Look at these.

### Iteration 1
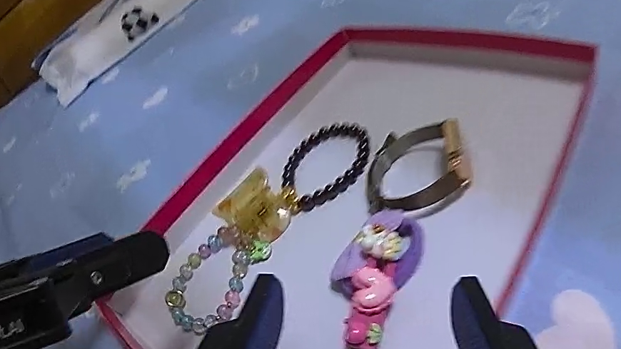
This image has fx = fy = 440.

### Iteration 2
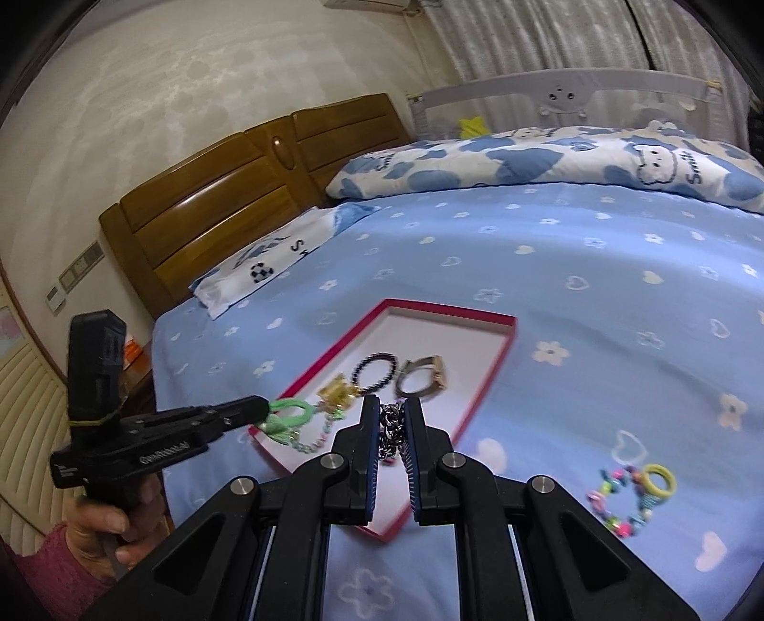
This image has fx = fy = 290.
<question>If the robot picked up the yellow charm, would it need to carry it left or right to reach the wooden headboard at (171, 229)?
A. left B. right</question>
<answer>A. left</answer>
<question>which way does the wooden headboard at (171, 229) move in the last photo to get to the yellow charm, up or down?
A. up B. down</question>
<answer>B. down</answer>
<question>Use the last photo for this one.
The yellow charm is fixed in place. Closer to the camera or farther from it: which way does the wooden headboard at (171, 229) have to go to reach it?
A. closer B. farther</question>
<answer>A. closer</answer>
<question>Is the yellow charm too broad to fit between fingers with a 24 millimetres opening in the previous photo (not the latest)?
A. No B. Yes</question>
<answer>B. Yes</answer>
